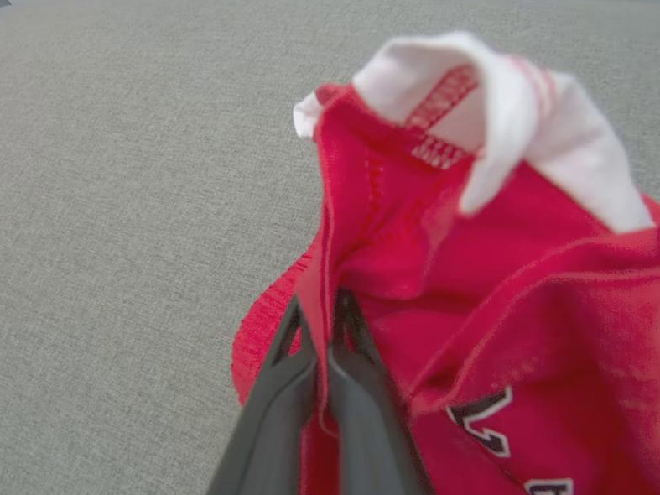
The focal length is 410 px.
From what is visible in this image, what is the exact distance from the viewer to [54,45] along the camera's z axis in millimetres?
377

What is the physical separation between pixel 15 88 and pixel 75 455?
1.069 feet

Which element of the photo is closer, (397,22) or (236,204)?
(236,204)

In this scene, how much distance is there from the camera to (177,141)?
10.59 inches

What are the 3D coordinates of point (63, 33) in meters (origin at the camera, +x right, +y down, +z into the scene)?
(-0.254, -0.205, 0.387)

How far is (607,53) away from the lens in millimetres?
238

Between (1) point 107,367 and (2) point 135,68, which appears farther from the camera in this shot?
(2) point 135,68

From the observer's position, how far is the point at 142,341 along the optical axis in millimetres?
211

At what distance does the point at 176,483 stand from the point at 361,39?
28.3 centimetres

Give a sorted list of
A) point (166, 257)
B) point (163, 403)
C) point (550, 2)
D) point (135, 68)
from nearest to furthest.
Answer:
point (163, 403) → point (166, 257) → point (550, 2) → point (135, 68)

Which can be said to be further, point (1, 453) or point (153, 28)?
point (153, 28)

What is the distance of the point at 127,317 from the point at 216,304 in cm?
5.3

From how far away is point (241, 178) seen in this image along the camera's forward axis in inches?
9.55

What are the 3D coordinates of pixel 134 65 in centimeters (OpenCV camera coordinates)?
(-15.5, -14.4, 32.6)

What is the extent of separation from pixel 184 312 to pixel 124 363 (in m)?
0.041

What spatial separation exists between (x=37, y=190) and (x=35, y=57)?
0.180m

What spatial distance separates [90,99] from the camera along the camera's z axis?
0.316m

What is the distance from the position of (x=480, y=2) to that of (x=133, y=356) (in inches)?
12.19

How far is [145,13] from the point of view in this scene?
1.211ft

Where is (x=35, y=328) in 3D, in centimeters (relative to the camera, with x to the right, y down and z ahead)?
(-17.2, 4.7, 23.2)

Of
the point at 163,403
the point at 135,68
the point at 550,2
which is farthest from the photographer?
the point at 135,68

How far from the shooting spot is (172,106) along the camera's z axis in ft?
0.942

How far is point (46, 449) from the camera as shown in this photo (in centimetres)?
20.3
